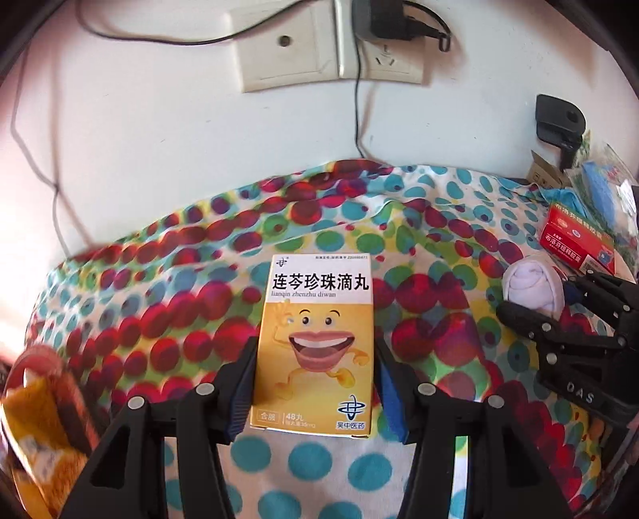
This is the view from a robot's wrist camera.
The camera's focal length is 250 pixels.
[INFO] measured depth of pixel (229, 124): 183 millimetres.
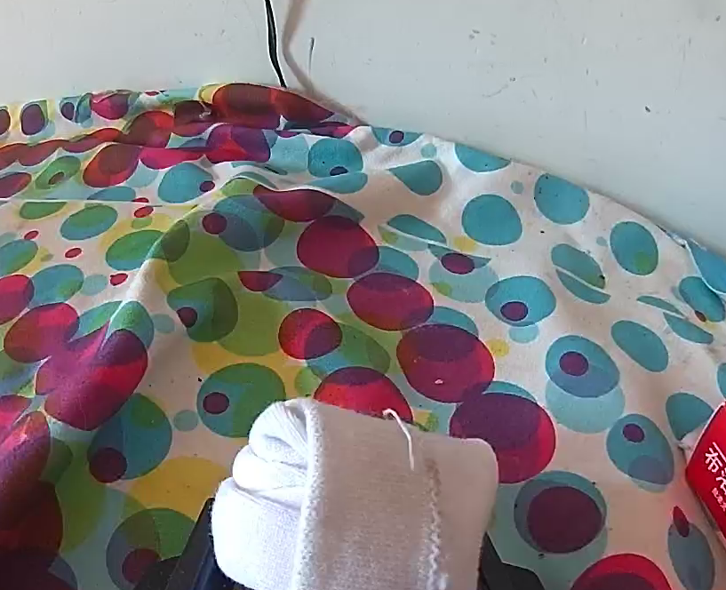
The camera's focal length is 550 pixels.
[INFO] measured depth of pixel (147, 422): 138 millimetres.
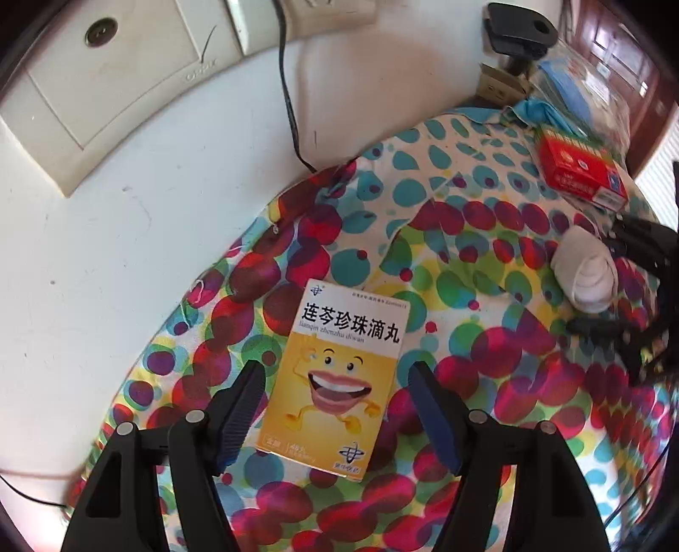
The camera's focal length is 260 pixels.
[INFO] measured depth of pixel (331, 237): 165 millimetres.
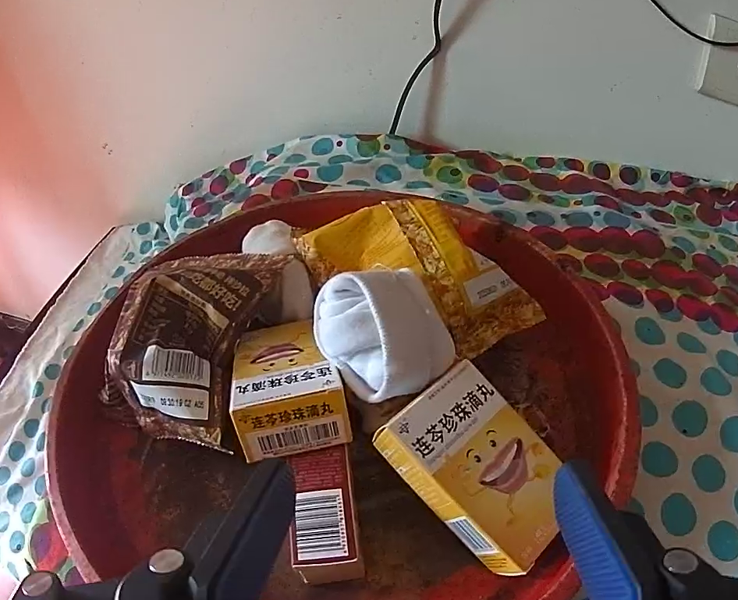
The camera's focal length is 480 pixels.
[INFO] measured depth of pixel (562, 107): 422 millimetres.
